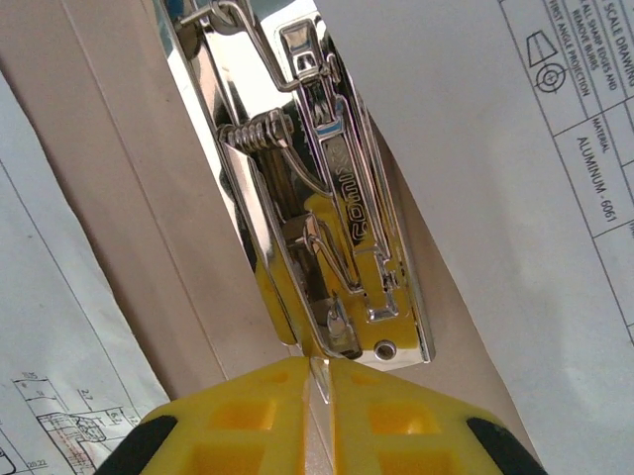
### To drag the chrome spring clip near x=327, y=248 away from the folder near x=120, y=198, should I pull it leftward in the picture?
no

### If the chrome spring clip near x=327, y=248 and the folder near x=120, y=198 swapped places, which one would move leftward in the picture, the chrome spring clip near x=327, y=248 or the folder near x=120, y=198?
the chrome spring clip

